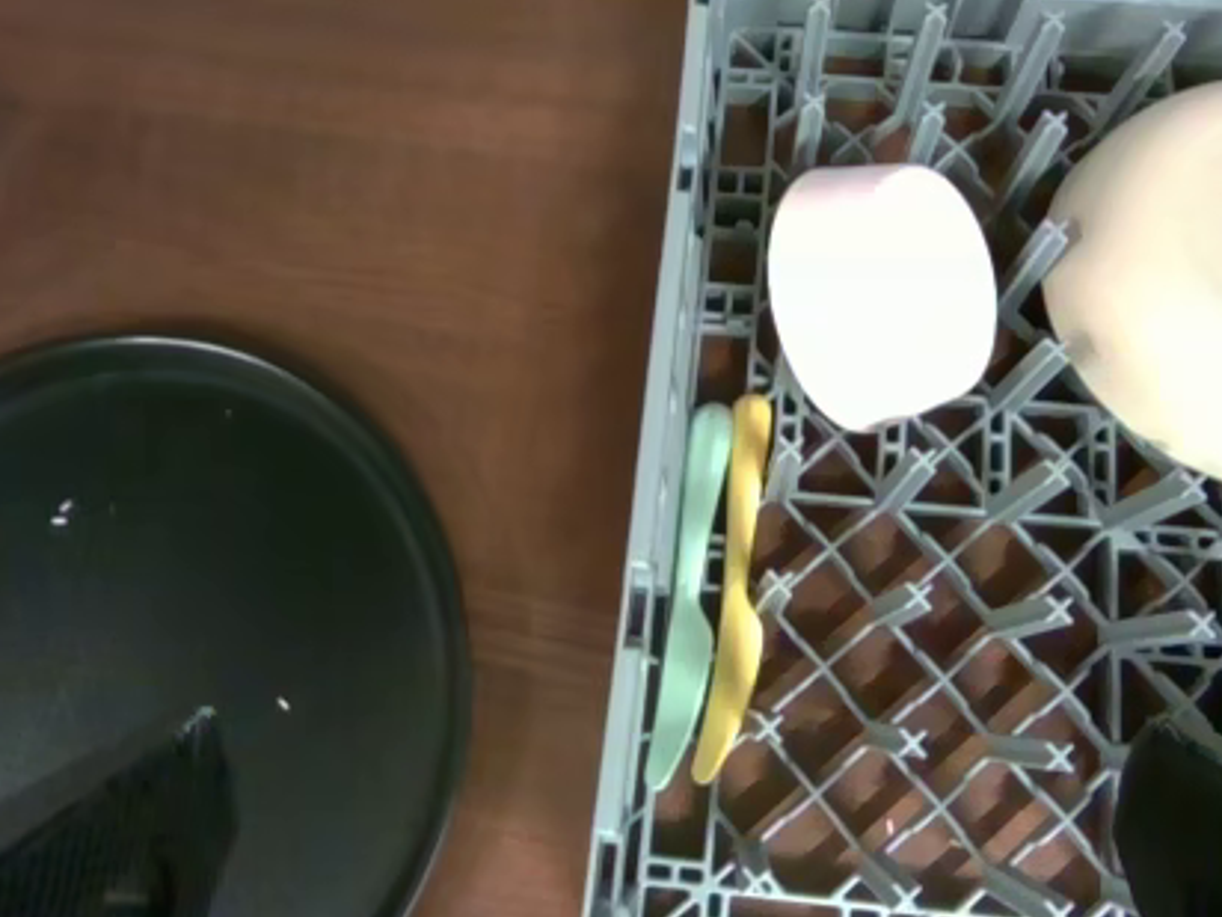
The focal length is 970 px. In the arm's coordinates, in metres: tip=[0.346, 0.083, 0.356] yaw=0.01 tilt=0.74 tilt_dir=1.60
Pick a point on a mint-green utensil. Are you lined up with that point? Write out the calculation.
Mint-green utensil: pixel (707, 440)
Going straight down, the gripper lands at: (696, 732)
Error right in the image ≈ 0.005 m
Error up in the image ≈ 0.130 m
Image right, in the arm's axes = (cos(yaw), sin(yaw)) = (cos(0.01), sin(0.01)) = (1.000, 0.010)
Image up, in the arm's axes = (-sin(yaw), cos(yaw)) = (-0.010, 1.000)
Move = error right × image right + error up × image up = 0.005 × (1.000, 0.010) + 0.130 × (-0.010, 1.000) = (0.004, 0.130) m
Target = tip + move = (0.346, 0.083) + (0.004, 0.130) = (0.350, 0.213) m
Length of the move = √(0.004² + 0.130²) = 0.130 m
Lined up (within 0.02 m)? 0.130 ≥ 0.02, so no
